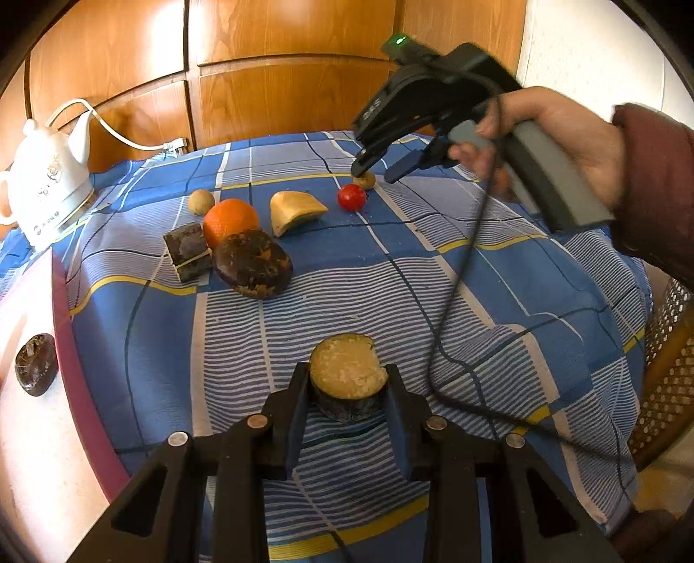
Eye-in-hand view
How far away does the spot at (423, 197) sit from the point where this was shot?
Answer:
27.1 cm.
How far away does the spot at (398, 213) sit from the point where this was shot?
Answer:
24.0 cm.
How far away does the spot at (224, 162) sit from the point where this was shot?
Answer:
31.1 cm.
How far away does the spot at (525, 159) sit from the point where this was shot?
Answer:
11.0 cm.
